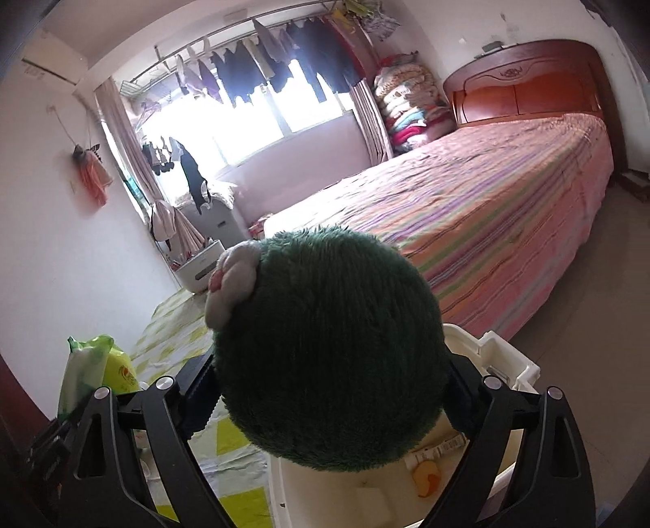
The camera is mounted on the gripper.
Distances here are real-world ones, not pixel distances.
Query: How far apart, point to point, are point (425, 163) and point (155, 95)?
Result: 240.6 cm
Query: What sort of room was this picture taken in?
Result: It was taken in a bedroom with laundry hanging by a bright window.
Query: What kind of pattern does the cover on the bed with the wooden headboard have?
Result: It has colorful stripes on a mostly pink and orange background.
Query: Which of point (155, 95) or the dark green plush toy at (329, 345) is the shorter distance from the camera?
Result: the dark green plush toy at (329, 345)
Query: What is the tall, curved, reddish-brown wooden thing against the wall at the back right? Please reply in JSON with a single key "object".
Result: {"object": "headboard"}
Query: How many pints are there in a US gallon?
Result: There are 8 US pints in a US gallon.
